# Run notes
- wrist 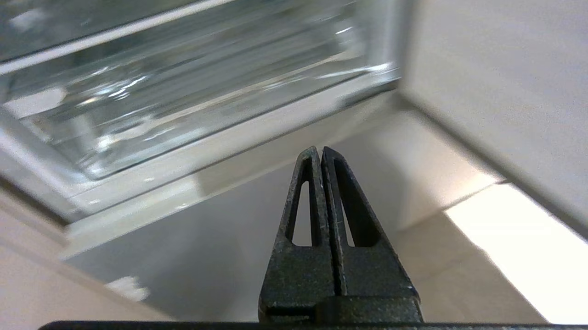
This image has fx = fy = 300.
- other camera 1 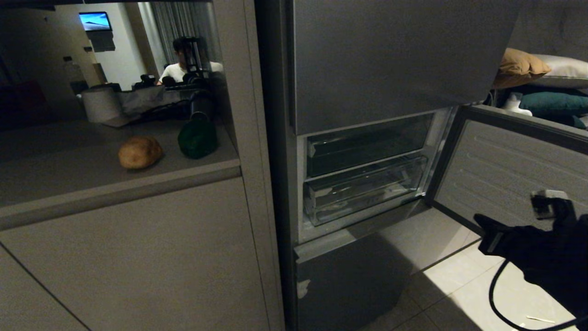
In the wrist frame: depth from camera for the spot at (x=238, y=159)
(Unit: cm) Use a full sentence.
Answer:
The camera's distance to the spot at (x=238, y=159) comes out to 46.8 centimeters.
